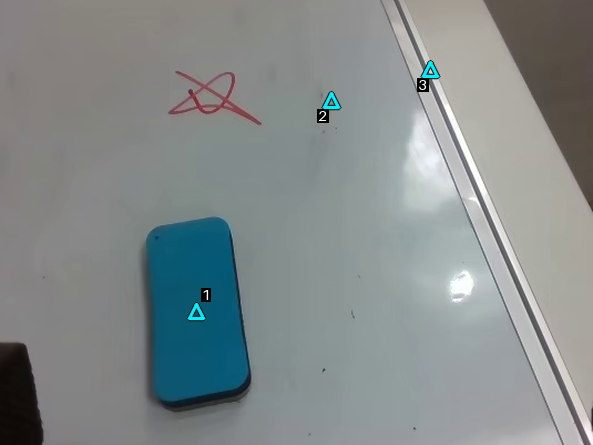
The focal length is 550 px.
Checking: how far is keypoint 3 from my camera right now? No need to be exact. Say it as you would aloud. Five hundred twenty millimetres
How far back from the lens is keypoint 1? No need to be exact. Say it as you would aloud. Three hundred seventy-one millimetres
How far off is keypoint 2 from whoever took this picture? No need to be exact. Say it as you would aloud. Five hundred one millimetres
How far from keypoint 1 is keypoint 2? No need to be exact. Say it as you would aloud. Two hundred thirty-five millimetres
